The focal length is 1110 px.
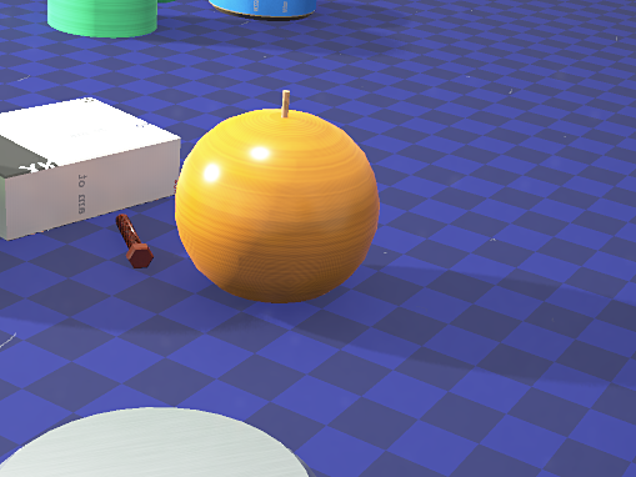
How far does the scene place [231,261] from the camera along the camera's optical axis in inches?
15.92

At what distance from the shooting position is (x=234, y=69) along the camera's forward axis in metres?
0.730

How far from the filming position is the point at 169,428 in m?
0.294

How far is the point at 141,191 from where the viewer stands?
512 mm

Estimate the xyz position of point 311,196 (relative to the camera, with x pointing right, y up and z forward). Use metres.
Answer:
(-0.002, 0.015, 0.397)

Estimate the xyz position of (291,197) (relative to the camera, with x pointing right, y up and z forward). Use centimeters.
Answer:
(-0.9, 1.4, 39.5)

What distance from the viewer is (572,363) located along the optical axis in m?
0.412

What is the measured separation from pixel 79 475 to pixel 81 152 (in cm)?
23.8

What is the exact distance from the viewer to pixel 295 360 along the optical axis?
0.399 meters

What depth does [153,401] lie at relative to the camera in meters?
0.368

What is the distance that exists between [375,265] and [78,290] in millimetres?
125

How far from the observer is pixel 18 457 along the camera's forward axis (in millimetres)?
278

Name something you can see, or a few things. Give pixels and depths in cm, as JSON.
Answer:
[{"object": "box", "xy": [68, 165], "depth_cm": 47.6}, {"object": "bolt", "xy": [133, 241], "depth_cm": 46.1}]
